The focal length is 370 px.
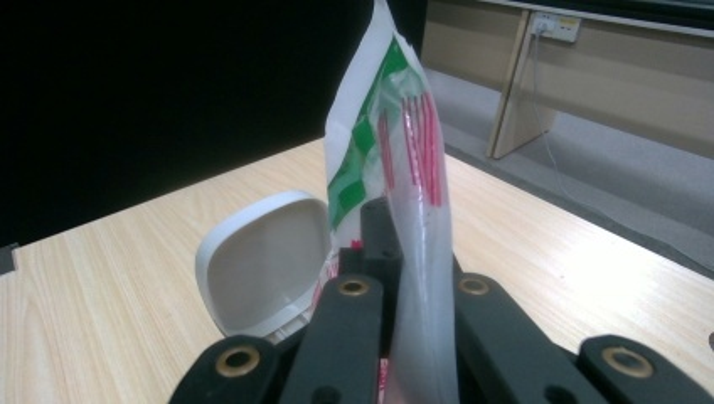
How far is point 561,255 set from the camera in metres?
0.40

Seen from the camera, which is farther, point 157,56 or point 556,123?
point 556,123

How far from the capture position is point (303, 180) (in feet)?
1.66

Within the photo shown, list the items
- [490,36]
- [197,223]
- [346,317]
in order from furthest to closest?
[490,36] > [197,223] > [346,317]

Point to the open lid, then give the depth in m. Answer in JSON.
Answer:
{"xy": [261, 260], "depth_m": 0.179}

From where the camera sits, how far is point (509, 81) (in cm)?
157.8

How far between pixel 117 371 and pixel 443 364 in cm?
32.4

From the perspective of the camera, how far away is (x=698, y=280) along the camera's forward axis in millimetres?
373

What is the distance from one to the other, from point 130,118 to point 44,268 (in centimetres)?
28.7

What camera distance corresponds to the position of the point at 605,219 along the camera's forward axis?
147.2 cm

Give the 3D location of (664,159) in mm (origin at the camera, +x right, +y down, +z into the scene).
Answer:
(1554, -217, 1833)

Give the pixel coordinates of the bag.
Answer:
(396, 152)

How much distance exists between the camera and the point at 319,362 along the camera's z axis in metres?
0.05

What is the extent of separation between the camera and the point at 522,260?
0.39 metres

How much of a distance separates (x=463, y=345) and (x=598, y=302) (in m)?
0.36

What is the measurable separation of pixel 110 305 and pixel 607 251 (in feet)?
1.69

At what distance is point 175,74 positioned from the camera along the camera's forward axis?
1.946 ft

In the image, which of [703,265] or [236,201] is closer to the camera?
[236,201]

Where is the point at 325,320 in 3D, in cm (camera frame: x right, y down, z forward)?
(-0.5, 2.0, 6.3)
